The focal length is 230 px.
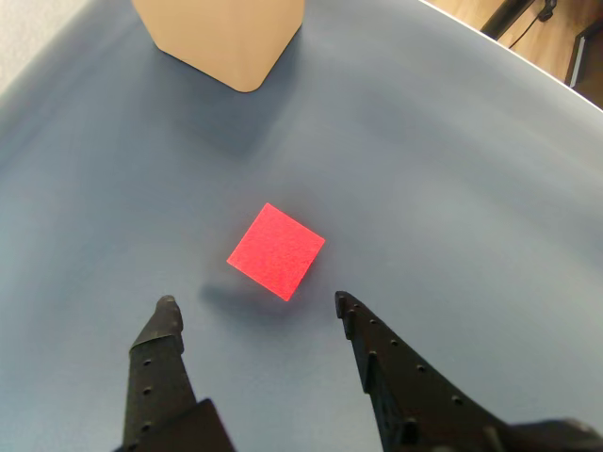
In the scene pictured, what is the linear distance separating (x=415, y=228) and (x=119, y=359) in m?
0.224

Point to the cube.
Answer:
(276,251)

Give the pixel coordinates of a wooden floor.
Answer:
(529, 42)

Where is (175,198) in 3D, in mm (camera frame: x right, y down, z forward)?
(-85, -20, 165)

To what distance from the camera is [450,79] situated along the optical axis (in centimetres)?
18.8

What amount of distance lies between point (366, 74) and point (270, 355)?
0.729 feet

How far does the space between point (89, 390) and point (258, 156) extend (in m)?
0.192

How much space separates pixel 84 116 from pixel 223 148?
10.4 centimetres

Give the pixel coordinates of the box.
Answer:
(221, 39)

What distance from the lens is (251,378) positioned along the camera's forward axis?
154 mm

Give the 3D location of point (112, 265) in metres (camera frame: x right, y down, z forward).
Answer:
(-0.123, 0.027, 0.157)

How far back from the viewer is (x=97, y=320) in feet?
0.501

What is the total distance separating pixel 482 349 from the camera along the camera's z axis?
0.548 feet

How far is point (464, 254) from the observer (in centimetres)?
17.4

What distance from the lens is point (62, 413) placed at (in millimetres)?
145

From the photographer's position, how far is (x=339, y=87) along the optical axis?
18.3 cm

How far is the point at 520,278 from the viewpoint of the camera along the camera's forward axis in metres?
0.175
